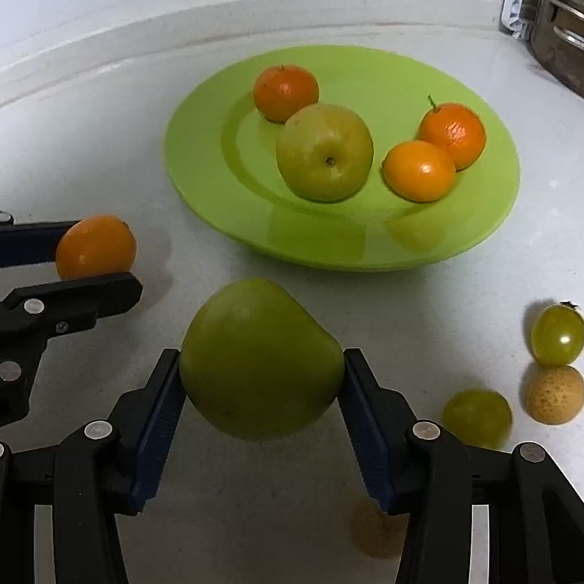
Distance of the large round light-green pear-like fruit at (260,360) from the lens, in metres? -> 0.095 metres
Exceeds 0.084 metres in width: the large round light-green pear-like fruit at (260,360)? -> Nope
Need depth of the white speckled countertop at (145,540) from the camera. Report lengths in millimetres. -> 111 millimetres
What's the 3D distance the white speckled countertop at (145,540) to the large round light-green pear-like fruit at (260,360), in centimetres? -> 9.7 centimetres
